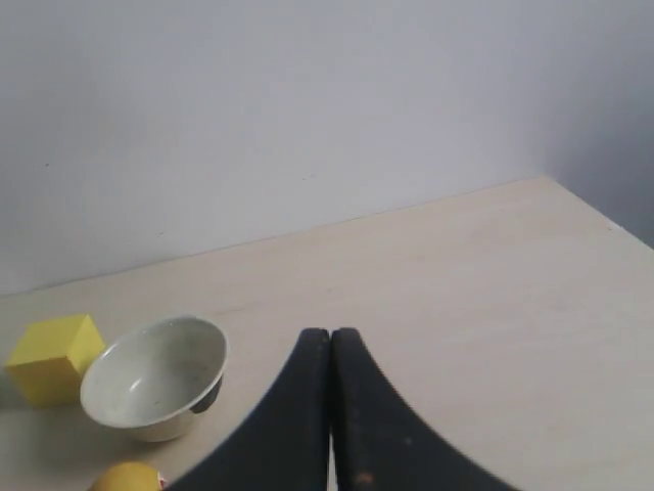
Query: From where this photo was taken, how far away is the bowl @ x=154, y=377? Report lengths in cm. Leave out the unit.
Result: 48.3
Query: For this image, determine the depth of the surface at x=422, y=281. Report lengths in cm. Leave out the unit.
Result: 57.1
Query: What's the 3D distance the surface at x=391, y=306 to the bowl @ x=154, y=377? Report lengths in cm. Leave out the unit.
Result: 24.9
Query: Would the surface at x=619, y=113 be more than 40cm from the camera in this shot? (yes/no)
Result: Yes.
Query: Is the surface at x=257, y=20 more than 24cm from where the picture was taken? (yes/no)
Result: Yes.
